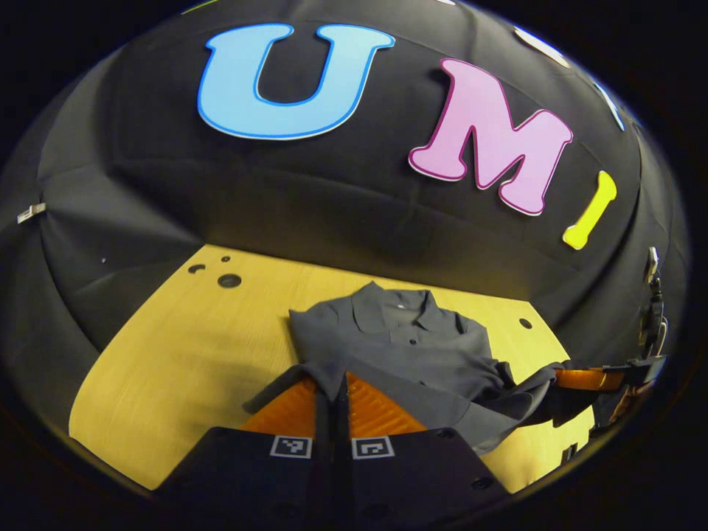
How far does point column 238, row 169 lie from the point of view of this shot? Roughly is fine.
around 37 cm

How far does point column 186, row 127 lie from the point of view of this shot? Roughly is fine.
around 29 cm

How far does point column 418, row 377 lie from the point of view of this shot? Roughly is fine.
around 35 cm

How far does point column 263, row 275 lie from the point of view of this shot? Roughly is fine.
around 51 cm

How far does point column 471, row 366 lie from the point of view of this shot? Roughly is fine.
around 37 cm

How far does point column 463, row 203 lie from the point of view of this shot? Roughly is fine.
around 43 cm

